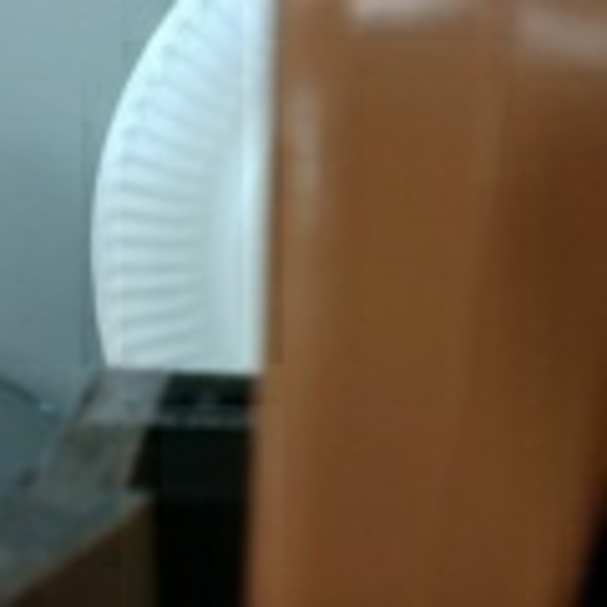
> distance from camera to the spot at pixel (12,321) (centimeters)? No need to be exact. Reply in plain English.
The distance from the camera to the spot at pixel (12,321) is 29 centimeters.
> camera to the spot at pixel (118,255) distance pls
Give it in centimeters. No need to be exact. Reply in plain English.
The camera is separated from the spot at pixel (118,255) by 25 centimeters.
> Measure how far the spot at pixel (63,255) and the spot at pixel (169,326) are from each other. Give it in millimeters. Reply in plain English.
Taking depth into account, the spot at pixel (63,255) and the spot at pixel (169,326) are 55 millimeters apart.
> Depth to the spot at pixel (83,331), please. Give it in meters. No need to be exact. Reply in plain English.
The distance from the camera to the spot at pixel (83,331) is 0.28 meters.
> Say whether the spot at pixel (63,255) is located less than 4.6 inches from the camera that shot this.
Nope.
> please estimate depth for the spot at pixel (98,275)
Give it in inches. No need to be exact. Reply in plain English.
The spot at pixel (98,275) appears at a camera distance of 10 inches.
